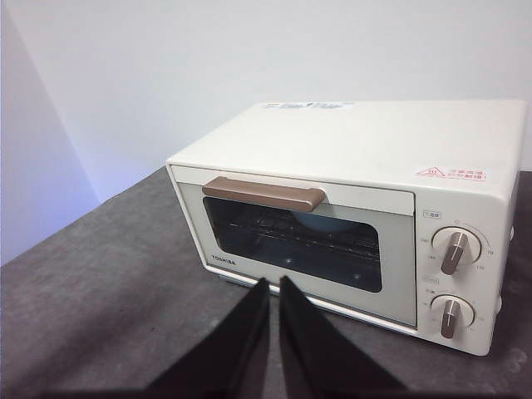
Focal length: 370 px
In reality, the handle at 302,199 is 2.1 centimetres wide.
